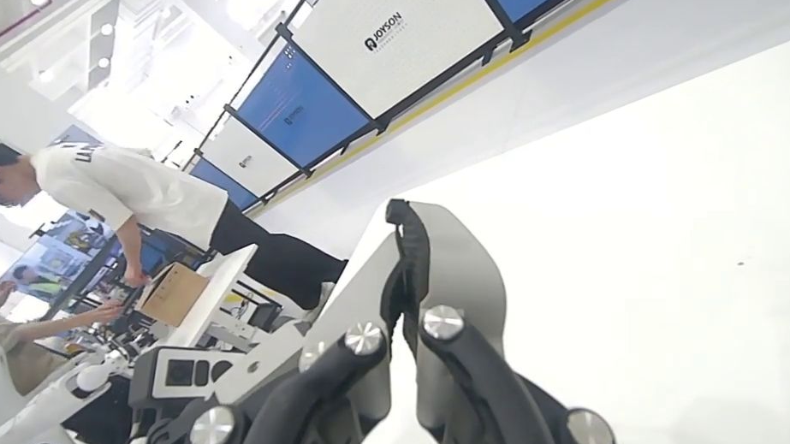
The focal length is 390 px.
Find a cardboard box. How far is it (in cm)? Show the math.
Pixel: (175, 290)
Endpoints: (154, 319), (189, 268)
Apparent span = sqrt((189 - 154)**2 + (319 - 268)**2) = 62 px
Actual span ~ 24.3 cm
Distance = focal length * actual span / apparent span = 390 * 24.3 / 62 = 152.9 cm
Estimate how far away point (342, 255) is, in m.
2.383
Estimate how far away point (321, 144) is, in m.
3.731
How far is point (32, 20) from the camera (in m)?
3.907
